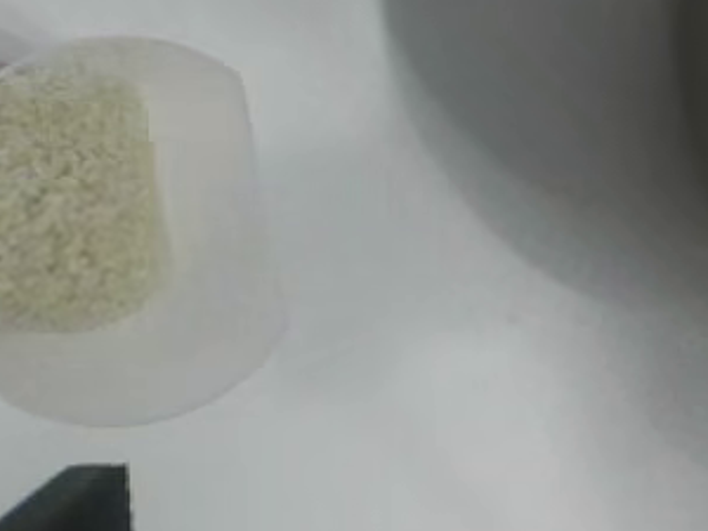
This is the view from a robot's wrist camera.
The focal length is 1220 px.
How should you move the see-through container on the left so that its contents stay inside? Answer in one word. Gently
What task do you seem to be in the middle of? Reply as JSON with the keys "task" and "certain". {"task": "possibly handling or moving a translucent container of pale, grainy material", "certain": false}
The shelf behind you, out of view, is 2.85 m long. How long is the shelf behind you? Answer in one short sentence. The shelf behind you is 2.85 m long.
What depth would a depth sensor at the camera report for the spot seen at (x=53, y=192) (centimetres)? 29.7 cm
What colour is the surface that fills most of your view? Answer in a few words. White or light grey
